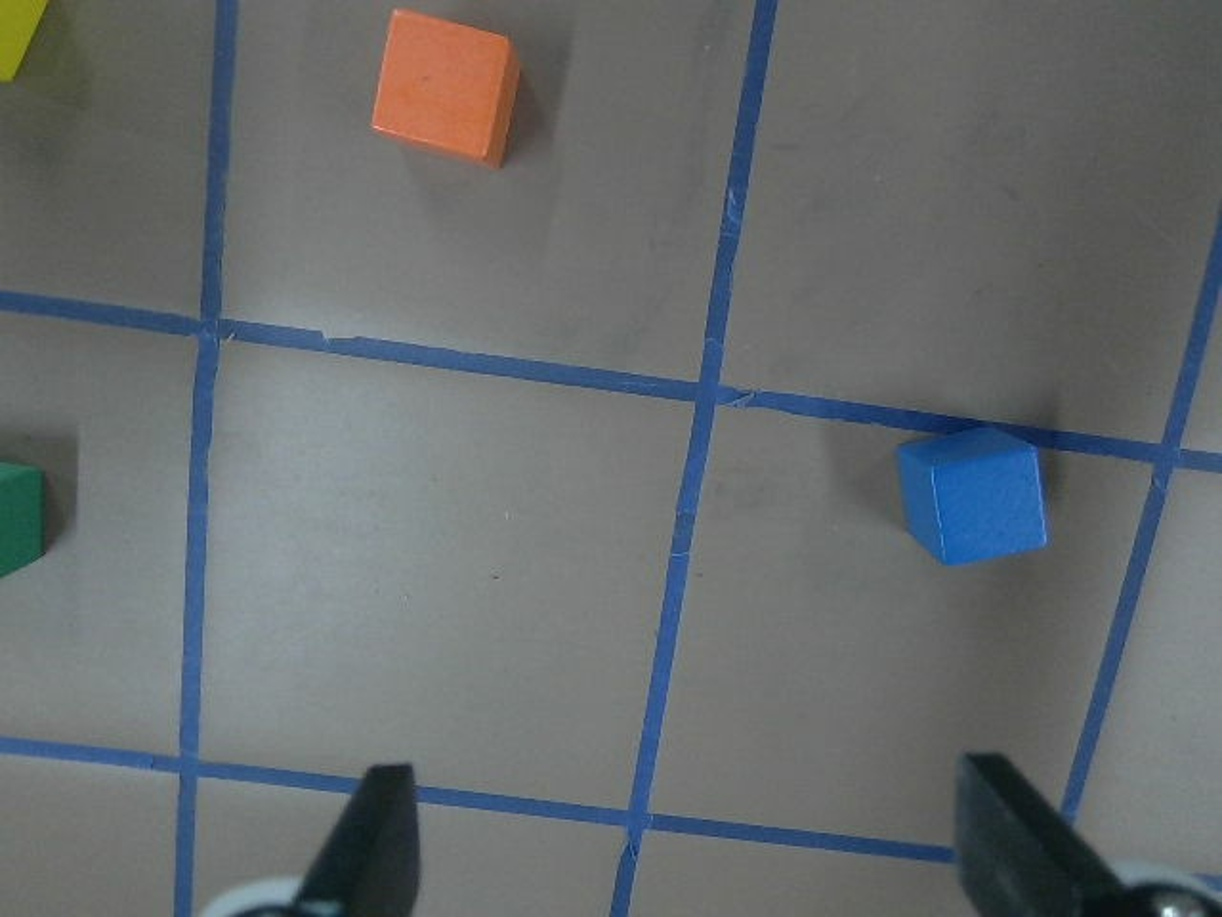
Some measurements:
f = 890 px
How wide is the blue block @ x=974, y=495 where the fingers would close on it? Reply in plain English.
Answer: Just about 0.06m.
